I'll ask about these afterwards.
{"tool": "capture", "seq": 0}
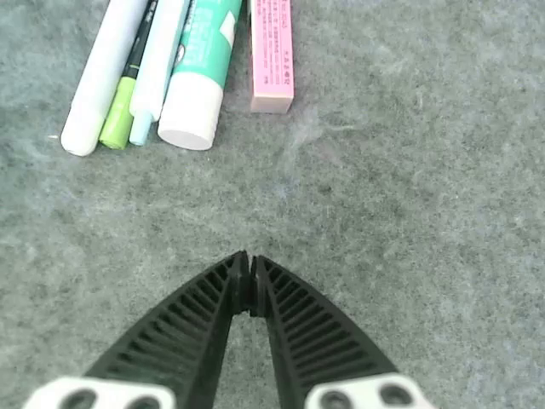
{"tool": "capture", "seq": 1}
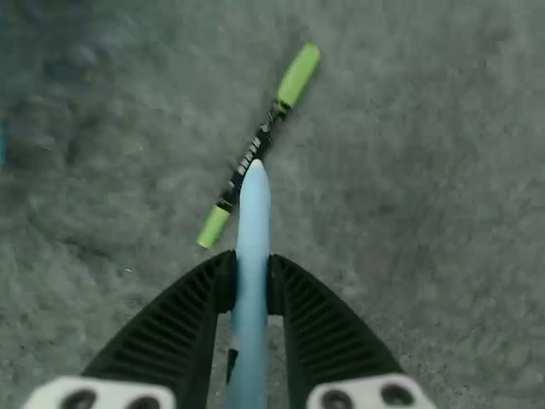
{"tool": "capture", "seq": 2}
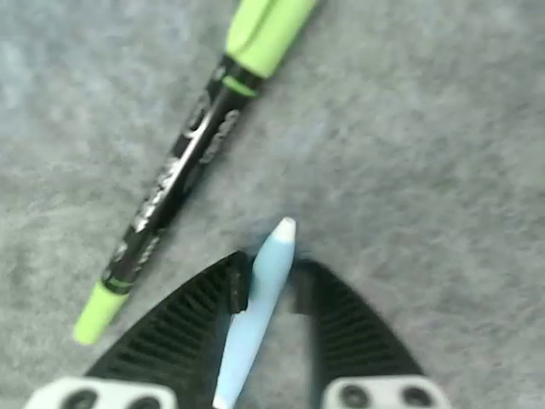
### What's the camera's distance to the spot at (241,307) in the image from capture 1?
5.0 inches

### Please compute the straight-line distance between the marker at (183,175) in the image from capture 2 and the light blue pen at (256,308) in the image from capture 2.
2.1 inches

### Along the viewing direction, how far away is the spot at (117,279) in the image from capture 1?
8.8 inches

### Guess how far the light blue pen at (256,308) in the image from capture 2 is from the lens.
5.2 inches

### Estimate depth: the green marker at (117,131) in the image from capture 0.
5.4 inches

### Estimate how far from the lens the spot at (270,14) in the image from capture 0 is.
5.9 inches

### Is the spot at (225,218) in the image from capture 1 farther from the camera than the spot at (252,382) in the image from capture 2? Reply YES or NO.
YES

